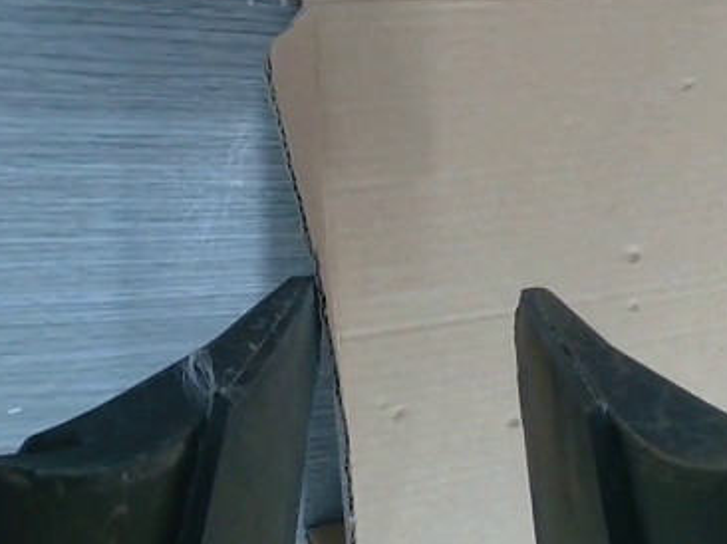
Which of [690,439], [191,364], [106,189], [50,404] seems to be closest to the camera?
[690,439]

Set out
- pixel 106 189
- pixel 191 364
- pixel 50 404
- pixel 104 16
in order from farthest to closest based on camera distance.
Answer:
pixel 50 404 > pixel 106 189 > pixel 104 16 > pixel 191 364

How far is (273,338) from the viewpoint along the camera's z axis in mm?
112

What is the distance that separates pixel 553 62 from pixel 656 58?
0.03 m

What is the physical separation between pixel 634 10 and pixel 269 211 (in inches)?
4.43

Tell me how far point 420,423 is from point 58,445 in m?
0.15

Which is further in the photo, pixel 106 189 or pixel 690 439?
pixel 106 189

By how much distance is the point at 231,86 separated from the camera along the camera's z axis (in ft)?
0.63

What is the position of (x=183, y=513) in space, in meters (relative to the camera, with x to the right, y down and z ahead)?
(-0.015, 0.021, 0.071)

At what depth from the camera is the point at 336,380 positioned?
207mm

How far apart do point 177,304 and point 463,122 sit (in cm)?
9.4

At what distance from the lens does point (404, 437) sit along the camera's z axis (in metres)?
0.21

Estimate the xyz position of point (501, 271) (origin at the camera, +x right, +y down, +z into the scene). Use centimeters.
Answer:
(3.7, 0.0, 20.7)

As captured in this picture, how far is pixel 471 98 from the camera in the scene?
195 mm

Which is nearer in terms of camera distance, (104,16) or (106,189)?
(104,16)

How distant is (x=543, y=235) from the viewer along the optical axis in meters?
0.21

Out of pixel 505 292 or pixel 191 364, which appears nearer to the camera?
pixel 191 364

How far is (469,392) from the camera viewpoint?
214 millimetres

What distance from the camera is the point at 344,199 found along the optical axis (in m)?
0.20

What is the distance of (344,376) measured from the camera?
8.10 inches

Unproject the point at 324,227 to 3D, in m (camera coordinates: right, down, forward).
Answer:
(-0.009, -0.011, 0.196)

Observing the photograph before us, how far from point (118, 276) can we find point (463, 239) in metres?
0.09

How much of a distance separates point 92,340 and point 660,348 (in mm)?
161
